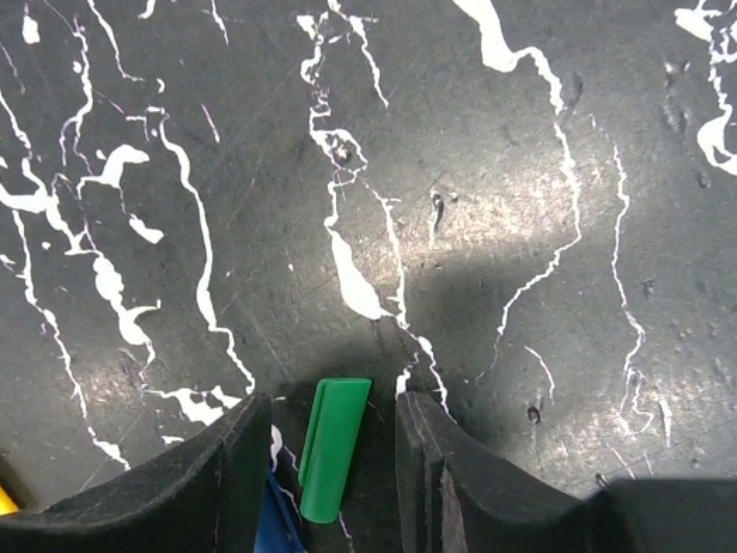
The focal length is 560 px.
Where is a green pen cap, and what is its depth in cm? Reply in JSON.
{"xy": [341, 397], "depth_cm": 14.9}
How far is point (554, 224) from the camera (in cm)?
14.4
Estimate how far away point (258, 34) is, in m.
0.15
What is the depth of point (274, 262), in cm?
15.7
